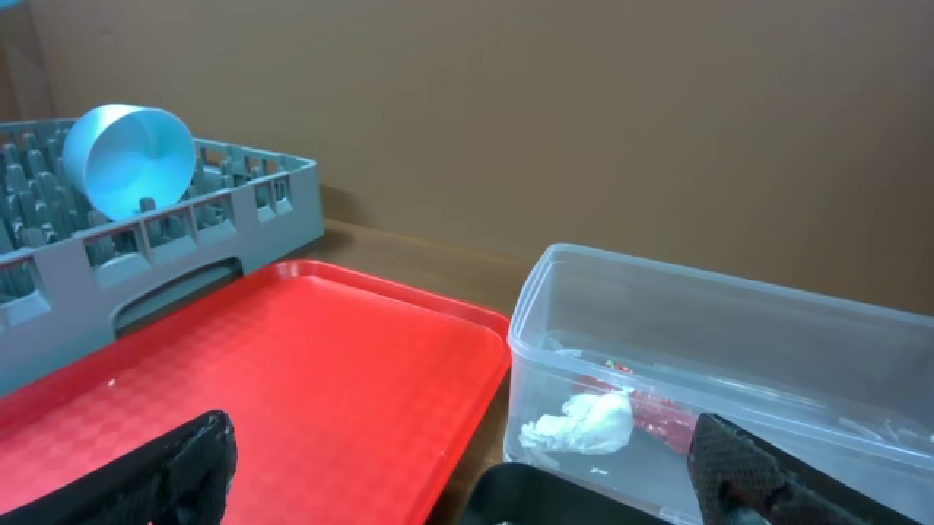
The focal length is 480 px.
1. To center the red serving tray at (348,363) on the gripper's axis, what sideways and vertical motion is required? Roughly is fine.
left 10 centimetres and down 18 centimetres
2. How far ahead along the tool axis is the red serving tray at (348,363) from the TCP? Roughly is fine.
about 26 centimetres
